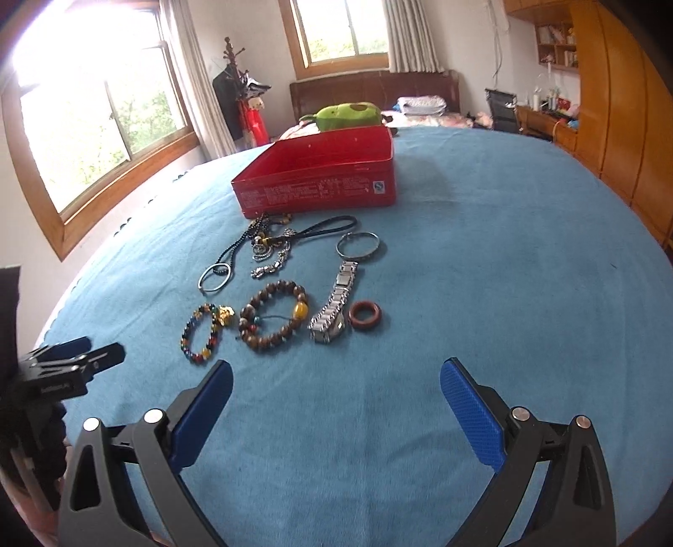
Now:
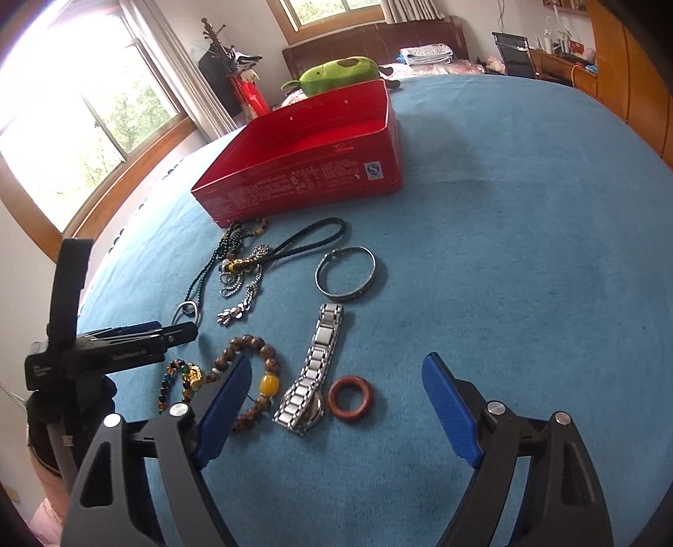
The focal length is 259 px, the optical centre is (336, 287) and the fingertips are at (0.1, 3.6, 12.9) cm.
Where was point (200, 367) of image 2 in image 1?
[233, 306]
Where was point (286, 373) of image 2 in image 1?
[312, 305]
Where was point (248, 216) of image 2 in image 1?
[275, 210]
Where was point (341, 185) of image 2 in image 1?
[353, 195]
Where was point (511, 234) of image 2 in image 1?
[470, 232]
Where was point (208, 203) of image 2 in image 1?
[244, 194]
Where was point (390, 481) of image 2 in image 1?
[398, 368]
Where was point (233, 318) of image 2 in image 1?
[266, 273]
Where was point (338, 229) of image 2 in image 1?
[350, 222]
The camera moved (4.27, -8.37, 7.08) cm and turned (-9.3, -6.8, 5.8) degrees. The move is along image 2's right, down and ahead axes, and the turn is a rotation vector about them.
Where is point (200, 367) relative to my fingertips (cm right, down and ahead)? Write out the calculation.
Match in image 1: (233, 306)
Lens distortion: too large to triangulate
Depth by eye ≈ 20.1 cm
Right of the camera ≈ -12.1 cm
Down from the camera ≈ 7.2 cm
Offset = (right, down, depth) - fingertips = (-12.1, 7.2, 20.1) - (0.1, 3.6, 12.9) = (-12.2, 3.6, 7.2) cm
If I closed now, would that point be between the fingertips? no
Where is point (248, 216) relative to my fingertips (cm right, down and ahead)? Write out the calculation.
Match in image 1: (275, 210)
Lens distortion: small
With the camera's turn undone = (275, 210) rotated by (9.3, 6.8, -5.8) degrees = (294, 169)
Disparity in y = 169 - 216 = -47 px
Pixels from centre = 169 - 287 = -118 px
Depth = (focal length * move down - pixels from centre * move ahead) / disparity = (259 * (-8.37) - (-118) * 7.08) / (-47) = (-2167.83 - (-835.44)) / (-47) = -1332.39 / (-47) = 28.3 cm
Right of the camera ≈ -10.2 cm
Down from the camera ≈ -8.3 cm
Offset = (right, down, depth) - fingertips = (-10.2, -8.3, 28.3) - (0.1, 3.6, 12.9) = (-10.3, -11.9, 15.4) cm
If I closed now, would that point be between the fingertips? no
